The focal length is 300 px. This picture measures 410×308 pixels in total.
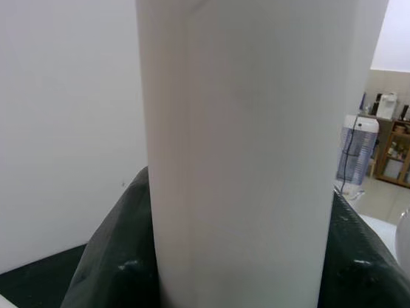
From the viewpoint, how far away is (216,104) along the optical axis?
2.28 inches

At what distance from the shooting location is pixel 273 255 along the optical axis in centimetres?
5.5

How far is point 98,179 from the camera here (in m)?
0.556

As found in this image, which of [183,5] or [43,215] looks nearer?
[183,5]

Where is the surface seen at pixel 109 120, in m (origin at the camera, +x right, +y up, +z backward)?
(-0.173, 0.059, -0.541)

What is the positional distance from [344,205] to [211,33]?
47 millimetres

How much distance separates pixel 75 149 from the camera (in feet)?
1.645

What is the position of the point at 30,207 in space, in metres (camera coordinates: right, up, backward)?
(-0.273, -0.083, -0.459)

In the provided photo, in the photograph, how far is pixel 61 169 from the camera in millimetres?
488

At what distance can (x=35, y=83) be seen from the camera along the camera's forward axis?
0.423 meters

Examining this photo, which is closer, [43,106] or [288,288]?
[288,288]

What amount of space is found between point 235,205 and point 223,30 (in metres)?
0.031

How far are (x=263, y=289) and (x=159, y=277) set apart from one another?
21mm

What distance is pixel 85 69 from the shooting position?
0.478 meters

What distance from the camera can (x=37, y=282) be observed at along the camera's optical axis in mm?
459

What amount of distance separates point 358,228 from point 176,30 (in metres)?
0.054

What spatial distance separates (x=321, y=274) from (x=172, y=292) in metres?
0.030

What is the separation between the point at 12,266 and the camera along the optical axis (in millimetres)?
457

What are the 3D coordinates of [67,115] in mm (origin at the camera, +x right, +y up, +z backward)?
(-219, 60, -473)

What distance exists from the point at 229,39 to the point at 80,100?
48.2cm

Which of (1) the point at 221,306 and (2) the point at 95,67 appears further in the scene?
(2) the point at 95,67
